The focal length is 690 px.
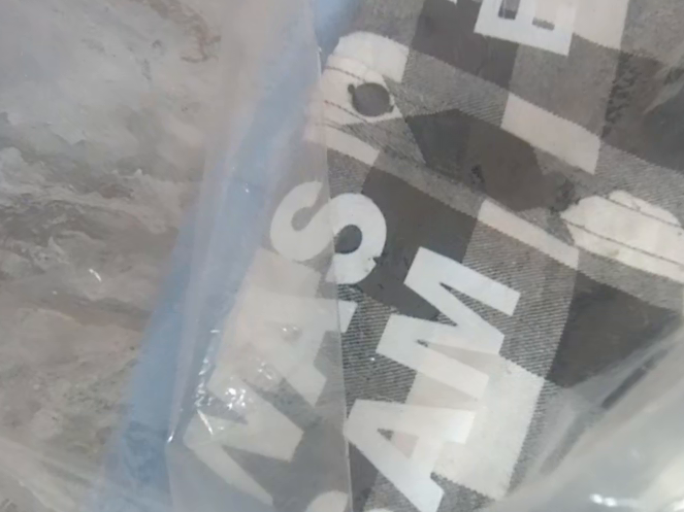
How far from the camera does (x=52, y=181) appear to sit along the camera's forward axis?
267 millimetres

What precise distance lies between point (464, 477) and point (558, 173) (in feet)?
0.386

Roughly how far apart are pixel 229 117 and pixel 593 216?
146 millimetres

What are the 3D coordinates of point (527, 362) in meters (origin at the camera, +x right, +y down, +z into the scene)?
(0.067, 0.037, 0.243)

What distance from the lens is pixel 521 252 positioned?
10.04 inches

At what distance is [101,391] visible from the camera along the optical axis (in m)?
0.239

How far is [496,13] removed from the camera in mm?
305

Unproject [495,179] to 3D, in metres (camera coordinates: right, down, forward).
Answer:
(0.061, -0.027, 0.272)

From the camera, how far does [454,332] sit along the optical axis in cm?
24.9

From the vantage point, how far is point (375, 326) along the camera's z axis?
255mm

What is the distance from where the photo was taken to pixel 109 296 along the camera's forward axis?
0.251 metres

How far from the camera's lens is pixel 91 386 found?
0.784ft

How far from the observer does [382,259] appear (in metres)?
0.265

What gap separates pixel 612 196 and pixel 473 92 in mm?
69

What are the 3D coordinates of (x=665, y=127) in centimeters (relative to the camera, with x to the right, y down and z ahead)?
(13.9, -5.0, 29.3)

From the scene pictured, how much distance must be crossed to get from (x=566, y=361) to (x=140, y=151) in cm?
17.5
